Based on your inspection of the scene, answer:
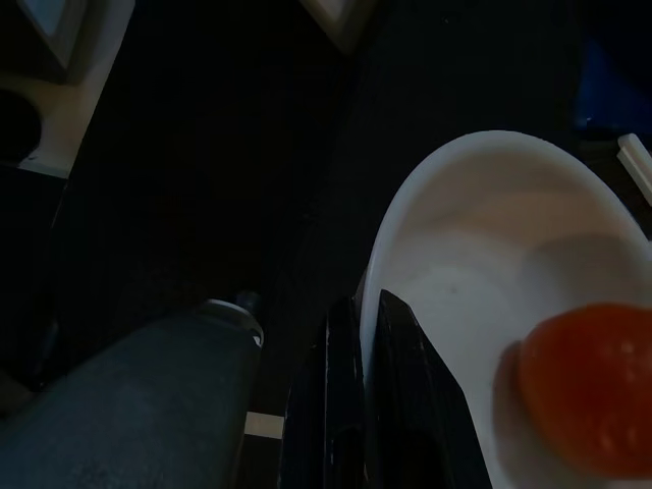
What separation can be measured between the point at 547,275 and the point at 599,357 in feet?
0.138

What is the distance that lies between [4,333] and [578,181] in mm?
665

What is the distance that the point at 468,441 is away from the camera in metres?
0.065

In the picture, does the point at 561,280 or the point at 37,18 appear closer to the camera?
the point at 561,280

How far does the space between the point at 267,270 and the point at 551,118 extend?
639mm

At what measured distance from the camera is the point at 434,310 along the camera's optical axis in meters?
0.139

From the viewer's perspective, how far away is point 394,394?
2.75 inches

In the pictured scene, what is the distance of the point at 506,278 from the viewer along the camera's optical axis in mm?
151

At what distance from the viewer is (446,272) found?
14.4 cm

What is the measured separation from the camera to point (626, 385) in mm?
134

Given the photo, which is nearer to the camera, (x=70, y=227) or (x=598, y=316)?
(x=598, y=316)

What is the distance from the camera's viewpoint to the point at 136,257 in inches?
23.41

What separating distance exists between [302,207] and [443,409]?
60.5cm

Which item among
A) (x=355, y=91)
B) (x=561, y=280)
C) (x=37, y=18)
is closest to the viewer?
(x=561, y=280)

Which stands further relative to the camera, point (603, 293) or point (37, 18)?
point (37, 18)

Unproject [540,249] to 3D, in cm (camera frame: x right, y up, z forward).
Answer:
(7.9, -0.4, 15.1)

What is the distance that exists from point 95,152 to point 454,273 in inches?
24.18

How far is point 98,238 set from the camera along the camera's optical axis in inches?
23.04

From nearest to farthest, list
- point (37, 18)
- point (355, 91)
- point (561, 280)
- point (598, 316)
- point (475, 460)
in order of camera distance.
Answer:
point (475, 460), point (598, 316), point (561, 280), point (37, 18), point (355, 91)

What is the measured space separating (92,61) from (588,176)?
0.705 metres

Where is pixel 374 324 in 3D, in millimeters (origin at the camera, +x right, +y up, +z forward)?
(10, -17, 85)

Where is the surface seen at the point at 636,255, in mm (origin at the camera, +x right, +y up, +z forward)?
(105, -5, 138)

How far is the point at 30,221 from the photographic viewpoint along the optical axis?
0.569 metres
